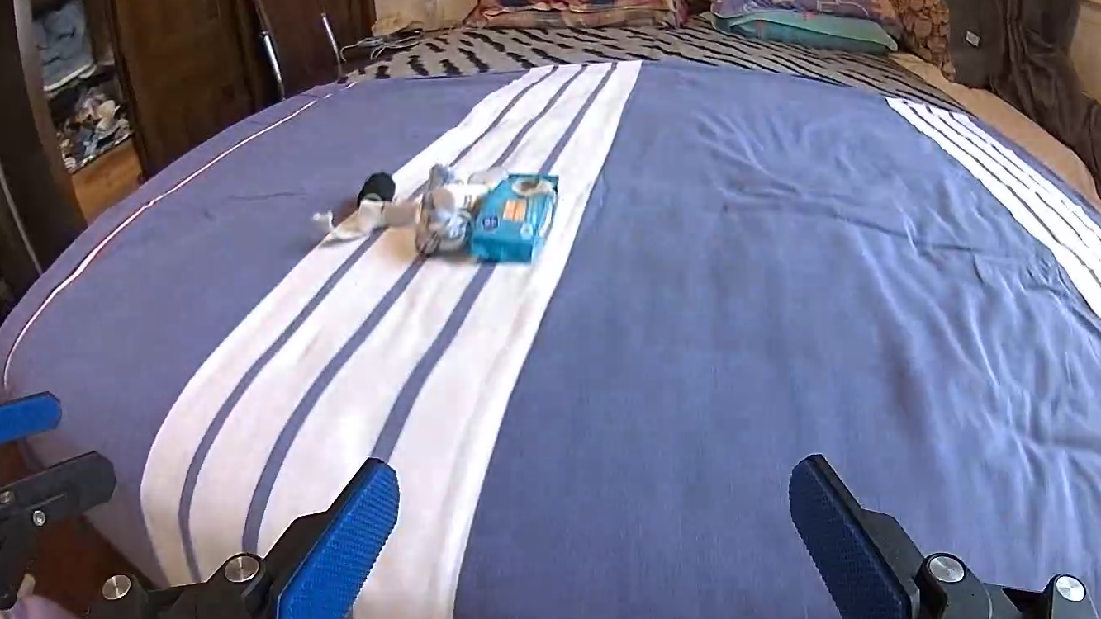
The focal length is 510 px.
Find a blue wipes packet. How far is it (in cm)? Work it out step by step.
Position in the image: (514, 217)
Opposite edges: (475, 210), (552, 223)
Size in pixels = √((552 − 475)² + (223 − 210)²) = 78 px
Actual size ≈ 5.0 cm
Depth = focal length × actual size ÷ size in pixels = 510 × 5.0 ÷ 78 = 32.7 cm
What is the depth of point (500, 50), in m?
1.07
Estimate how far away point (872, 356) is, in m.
0.22
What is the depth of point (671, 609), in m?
0.15
